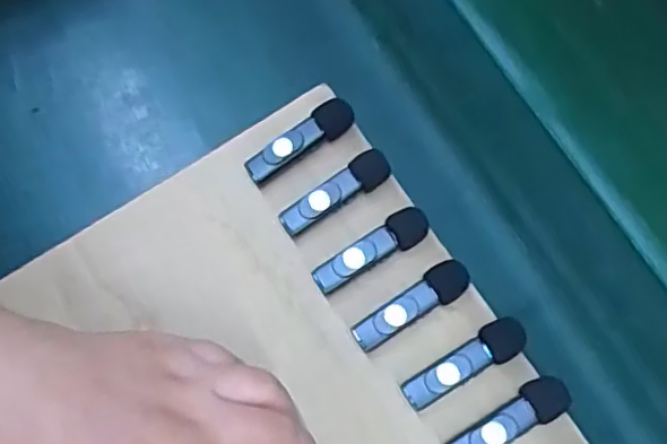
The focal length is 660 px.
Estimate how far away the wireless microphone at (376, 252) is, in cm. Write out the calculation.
Edge pixels: (317, 286), (424, 216)
Physical span across the view: about 6.7 cm
Apparent span = sqrt((424 - 317)^2 + (286 - 216)^2) = 128 px
Depth = focal length * physical span / apparent span = 660 * 6.7 / 128 = 34.5 cm
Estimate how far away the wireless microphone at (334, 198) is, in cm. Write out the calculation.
Edge pixels: (282, 227), (385, 158)
Physical span across the view: about 6.5 cm
Apparent span = sqrt((385 - 282)^2 + (227 - 158)^2) = 124 px
Depth = focal length * physical span / apparent span = 660 * 6.5 / 124 = 34.6 cm
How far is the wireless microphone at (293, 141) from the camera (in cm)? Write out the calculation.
Edge pixels: (247, 172), (351, 107)
Physical span across the view: about 6.6 cm
Apparent span = sqrt((351 - 247)^2 + (172 - 107)^2) = 123 px
Depth = focal length * physical span / apparent span = 660 * 6.6 / 123 = 35.4 cm
